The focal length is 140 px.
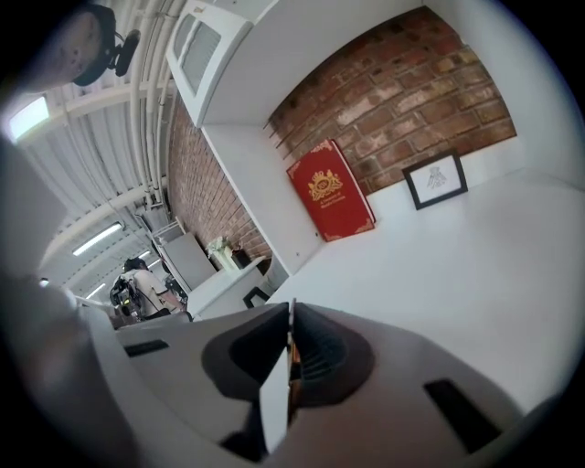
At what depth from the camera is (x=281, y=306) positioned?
0.10 meters

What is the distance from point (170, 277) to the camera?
6.725ft

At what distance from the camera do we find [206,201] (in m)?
1.20

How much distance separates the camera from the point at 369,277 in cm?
21.2

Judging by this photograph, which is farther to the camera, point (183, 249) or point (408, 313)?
point (183, 249)

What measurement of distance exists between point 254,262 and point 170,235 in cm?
244.9

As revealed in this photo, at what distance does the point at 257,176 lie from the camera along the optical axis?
1.236 ft

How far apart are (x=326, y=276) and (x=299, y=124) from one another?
1.756 ft

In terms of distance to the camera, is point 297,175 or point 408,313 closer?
point 408,313

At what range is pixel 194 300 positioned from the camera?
0.89 m

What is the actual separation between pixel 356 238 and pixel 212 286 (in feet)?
3.63

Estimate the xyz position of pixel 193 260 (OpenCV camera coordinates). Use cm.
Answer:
(-151.6, 38.4, 177.9)

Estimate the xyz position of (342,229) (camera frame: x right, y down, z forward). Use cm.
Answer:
(14.6, -1.7, 40.8)

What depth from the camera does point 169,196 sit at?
7.273 ft

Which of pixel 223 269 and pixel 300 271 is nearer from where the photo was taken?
pixel 300 271

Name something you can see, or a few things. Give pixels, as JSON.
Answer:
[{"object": "metal clip", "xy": [291, 365]}]

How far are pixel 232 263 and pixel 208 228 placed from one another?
0.75 metres

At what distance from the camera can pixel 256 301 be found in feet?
2.55
